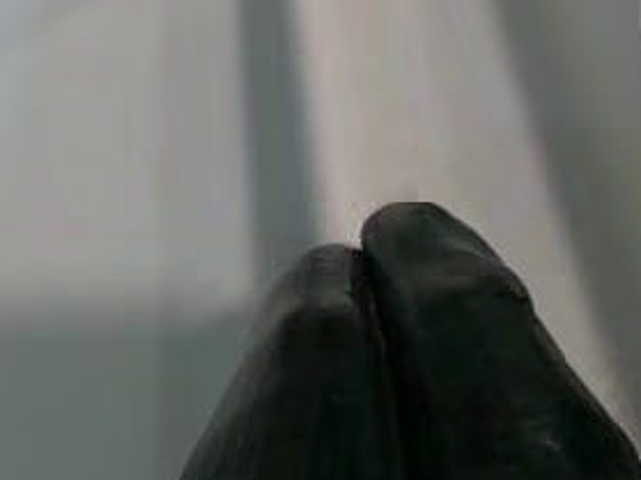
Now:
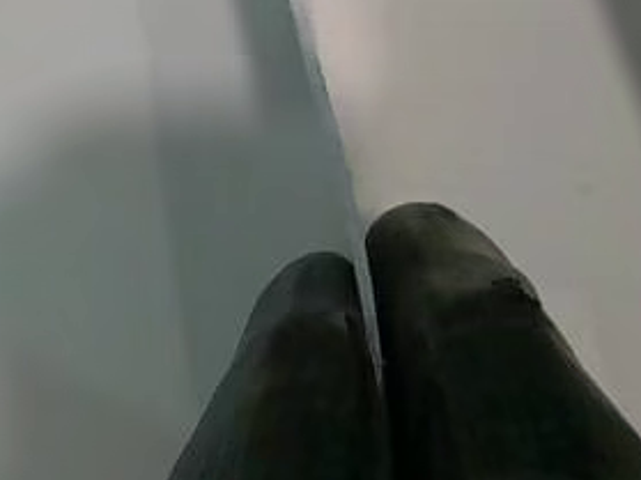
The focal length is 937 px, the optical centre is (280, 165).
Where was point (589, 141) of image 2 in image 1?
hidden
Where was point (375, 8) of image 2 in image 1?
hidden
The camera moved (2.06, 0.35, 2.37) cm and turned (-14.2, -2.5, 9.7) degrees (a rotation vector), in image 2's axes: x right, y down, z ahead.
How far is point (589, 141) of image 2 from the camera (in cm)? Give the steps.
Same point in image 1: hidden, so can't triangulate
Depth by eye ~ 11.6 cm
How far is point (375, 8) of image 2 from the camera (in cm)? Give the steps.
Same point in image 1: hidden, so can't triangulate
Depth by eye ~ 13.8 cm
